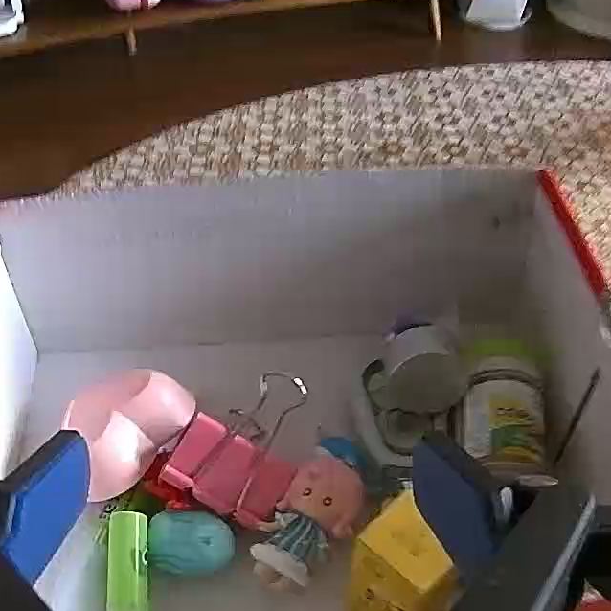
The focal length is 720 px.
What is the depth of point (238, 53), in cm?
174.8
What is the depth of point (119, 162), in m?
0.550
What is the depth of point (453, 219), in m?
0.348
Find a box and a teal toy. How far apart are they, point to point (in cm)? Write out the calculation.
Box: pixel (214, 284), depth ≈ 37.3 cm
Teal toy: pixel (188, 544), depth ≈ 29.1 cm
Gap in the image plane ≈ 11.0 cm
Depth gap = 37.3 - 29.1 = 8.2 cm
Distance = sqrt(gap in the image plane^2 + depth gap^2) = sqrt(11.0^2 + 8.2^2) = 13.7 cm
